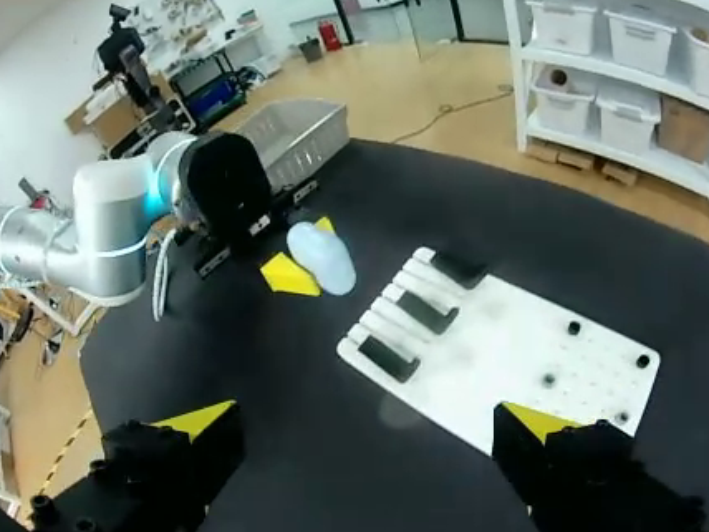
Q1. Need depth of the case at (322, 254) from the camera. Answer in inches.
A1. 8.7 inches

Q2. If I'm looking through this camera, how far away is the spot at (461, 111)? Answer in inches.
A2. 79.5 inches

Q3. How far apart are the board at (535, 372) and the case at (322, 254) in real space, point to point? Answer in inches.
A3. 8.5 inches

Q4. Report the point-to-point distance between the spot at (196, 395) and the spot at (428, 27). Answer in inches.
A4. 151.7 inches

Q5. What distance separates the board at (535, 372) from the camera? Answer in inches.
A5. 10.8 inches

